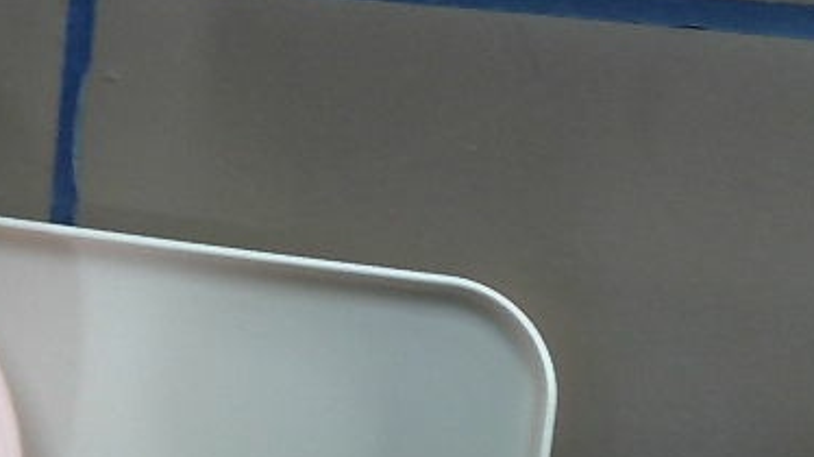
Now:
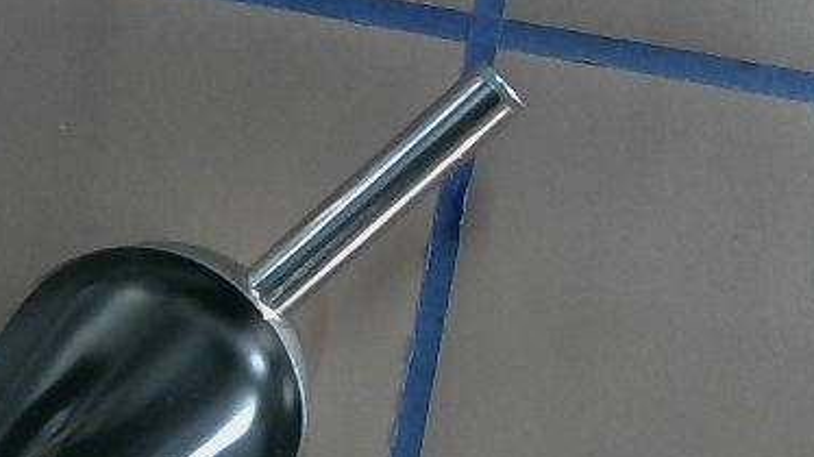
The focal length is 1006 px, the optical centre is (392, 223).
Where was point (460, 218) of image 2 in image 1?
out of view
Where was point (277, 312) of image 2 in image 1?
out of view
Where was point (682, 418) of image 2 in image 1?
out of view
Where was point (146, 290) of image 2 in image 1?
out of view
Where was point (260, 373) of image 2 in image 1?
out of view
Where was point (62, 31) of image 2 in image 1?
out of view
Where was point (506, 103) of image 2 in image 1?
out of view
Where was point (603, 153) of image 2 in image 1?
out of view
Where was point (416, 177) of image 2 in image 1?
out of view
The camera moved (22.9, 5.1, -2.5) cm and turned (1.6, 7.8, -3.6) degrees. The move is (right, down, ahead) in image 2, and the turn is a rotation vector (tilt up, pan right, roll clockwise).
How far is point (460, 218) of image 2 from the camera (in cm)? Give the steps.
In image 1: out of view, so can't triangulate
Depth by eye ≈ 33.8 cm
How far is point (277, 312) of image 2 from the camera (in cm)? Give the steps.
In image 1: out of view, so can't triangulate
Depth by eye ≈ 29.6 cm
